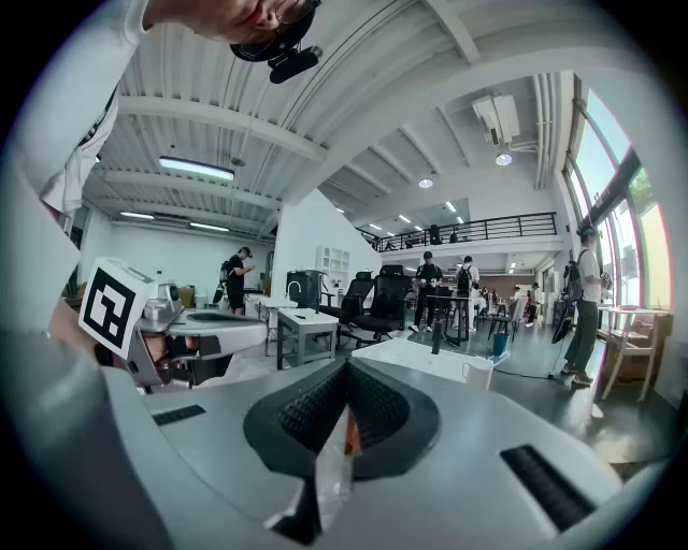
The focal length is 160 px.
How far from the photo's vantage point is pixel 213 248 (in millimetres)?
4780

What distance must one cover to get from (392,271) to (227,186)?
12.048ft

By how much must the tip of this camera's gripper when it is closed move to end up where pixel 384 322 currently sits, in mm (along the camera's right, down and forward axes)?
(425, 484, 1679)

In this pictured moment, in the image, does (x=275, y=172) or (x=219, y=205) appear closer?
(x=275, y=172)

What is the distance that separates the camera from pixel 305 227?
4.134 meters

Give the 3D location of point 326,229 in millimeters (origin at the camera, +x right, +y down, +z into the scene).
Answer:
(-635, -1382, 4672)

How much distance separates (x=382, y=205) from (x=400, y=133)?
4298 millimetres

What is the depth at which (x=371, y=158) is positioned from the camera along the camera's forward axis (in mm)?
6175

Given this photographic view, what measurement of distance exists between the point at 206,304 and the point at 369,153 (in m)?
8.644

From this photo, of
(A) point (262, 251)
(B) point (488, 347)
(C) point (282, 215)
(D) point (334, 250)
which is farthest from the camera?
(A) point (262, 251)

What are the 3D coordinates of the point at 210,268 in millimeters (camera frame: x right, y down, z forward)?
(-4864, -279, 4716)

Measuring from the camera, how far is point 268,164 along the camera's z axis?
88.10 inches

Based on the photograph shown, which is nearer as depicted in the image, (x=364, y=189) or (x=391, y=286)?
(x=391, y=286)

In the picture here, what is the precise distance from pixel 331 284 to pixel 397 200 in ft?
20.957

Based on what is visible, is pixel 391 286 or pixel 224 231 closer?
pixel 391 286

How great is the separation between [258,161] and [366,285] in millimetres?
2728

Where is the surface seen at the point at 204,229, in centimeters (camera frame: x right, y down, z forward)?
(-496.5, -162.1, 443.3)

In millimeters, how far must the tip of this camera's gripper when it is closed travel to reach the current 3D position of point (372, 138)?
2063

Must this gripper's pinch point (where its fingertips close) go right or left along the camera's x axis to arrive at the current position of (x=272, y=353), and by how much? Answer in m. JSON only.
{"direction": "left", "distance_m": 1.200}

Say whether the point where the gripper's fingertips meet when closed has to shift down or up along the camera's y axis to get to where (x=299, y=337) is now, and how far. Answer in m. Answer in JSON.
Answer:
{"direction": "down", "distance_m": 0.508}

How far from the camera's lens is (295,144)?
162.8 centimetres

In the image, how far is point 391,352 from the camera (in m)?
0.919

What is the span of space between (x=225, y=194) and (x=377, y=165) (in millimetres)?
6561

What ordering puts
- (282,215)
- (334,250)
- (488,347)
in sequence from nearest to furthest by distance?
1. (488,347)
2. (282,215)
3. (334,250)

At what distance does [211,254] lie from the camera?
474.1 cm

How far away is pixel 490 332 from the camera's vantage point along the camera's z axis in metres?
2.507

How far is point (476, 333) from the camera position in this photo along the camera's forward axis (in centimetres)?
292.9
